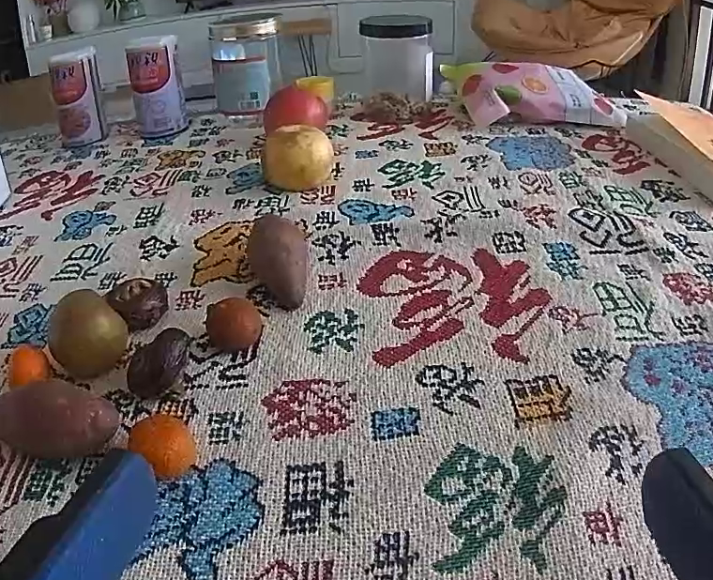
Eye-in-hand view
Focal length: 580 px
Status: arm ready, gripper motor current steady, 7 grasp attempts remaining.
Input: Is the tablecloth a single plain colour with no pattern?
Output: No, it's patterned.
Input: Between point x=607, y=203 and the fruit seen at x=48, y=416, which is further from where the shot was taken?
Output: Point x=607, y=203.
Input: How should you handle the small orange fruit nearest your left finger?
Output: Grip it gently around its sides so that it doesn't get squashed or roll away.
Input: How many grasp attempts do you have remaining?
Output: 7 grasp attempts
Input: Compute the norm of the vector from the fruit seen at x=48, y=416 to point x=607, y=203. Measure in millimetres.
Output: 444 millimetres.
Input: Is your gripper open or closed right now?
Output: It's open.
